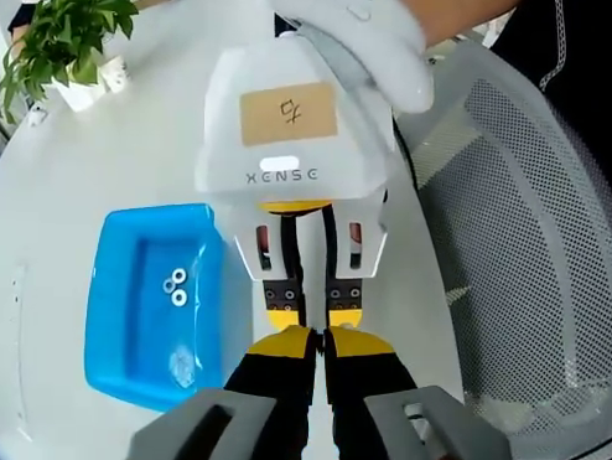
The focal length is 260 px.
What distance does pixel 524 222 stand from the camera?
18.1 cm

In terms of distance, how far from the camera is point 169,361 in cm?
19.2

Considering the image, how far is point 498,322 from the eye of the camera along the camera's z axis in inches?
7.32

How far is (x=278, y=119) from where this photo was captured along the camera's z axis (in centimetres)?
6.6

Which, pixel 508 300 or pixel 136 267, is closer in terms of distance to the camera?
pixel 508 300

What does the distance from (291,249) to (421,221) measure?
0.532ft

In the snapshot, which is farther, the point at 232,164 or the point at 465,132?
the point at 465,132

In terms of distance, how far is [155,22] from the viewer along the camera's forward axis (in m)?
0.663

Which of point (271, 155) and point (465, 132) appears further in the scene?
point (465, 132)

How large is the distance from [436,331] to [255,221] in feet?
0.600

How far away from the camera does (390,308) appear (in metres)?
0.215

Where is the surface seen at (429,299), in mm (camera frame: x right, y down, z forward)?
(112, 66, 216)

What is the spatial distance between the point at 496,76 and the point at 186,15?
1014 mm

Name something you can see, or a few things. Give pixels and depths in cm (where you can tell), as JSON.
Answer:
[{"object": "container", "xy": [128, 320], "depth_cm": 20.4}, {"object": "mesh chair", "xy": [537, 247]}]

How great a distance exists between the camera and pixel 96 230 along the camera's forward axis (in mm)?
254

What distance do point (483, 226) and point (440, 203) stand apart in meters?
0.069

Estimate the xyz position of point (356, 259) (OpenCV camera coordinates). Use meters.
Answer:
(0.028, 0.017, 0.147)

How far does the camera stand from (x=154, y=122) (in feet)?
1.111
